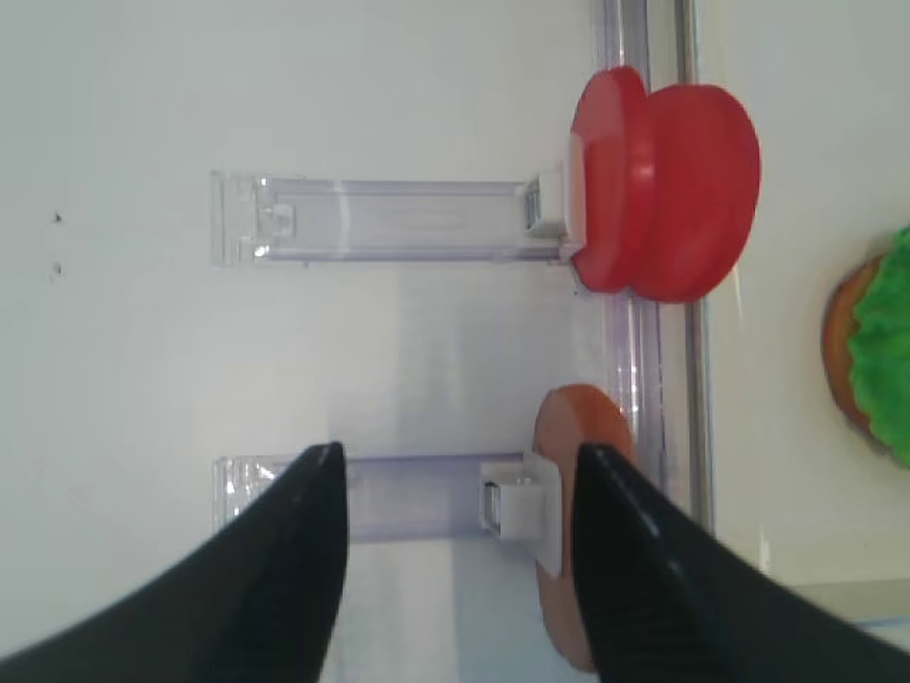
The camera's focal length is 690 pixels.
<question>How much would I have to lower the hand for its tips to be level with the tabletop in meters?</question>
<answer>Approximately 0.173 m.</answer>
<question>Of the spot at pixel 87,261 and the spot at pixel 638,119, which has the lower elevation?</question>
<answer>The spot at pixel 87,261.</answer>
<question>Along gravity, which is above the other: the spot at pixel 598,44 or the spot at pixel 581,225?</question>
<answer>The spot at pixel 581,225.</answer>
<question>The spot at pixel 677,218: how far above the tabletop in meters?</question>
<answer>Approximately 0.060 m.</answer>
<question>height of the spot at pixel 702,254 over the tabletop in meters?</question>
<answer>Approximately 0.070 m.</answer>
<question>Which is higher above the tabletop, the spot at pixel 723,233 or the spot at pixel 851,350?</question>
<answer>The spot at pixel 723,233.</answer>
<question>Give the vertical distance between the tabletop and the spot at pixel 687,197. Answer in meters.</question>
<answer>Approximately 0.065 m.</answer>
